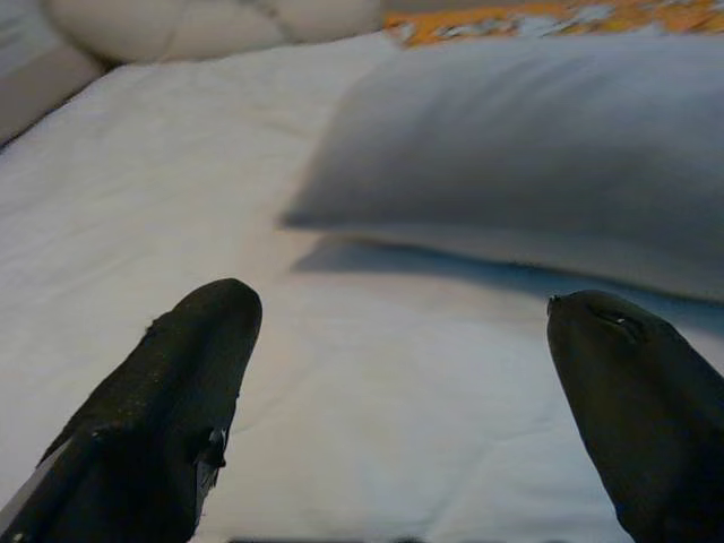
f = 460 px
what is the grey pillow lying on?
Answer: the white sheet
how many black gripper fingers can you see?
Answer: There are two black gripper fingers.
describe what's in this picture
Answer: A wrist-camera view of two dark gripper fingers over a white sheeted surface, with a grey pillow on the right, part of an orange patterned fabric behind it and pale cushion-like shapes at the back left.
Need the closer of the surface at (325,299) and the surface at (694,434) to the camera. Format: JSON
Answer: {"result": "surface at (694,434)"}
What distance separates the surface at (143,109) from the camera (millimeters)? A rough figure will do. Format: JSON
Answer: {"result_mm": 795}
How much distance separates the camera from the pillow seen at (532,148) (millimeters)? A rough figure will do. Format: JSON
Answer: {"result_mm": 287}
